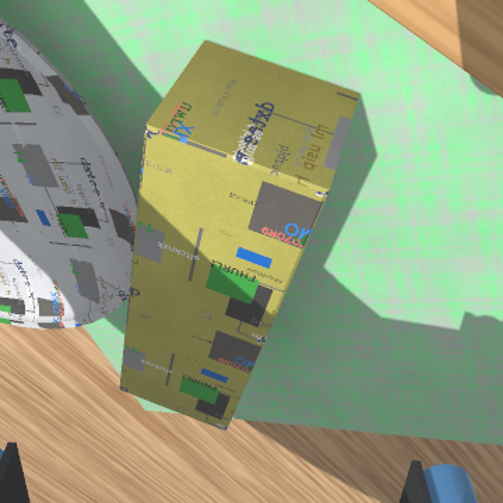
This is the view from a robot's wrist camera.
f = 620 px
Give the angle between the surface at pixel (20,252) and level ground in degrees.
0

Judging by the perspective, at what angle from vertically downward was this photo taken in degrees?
48

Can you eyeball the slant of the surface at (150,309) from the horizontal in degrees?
0

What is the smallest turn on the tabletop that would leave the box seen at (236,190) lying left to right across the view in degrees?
78

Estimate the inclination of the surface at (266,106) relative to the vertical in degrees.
0

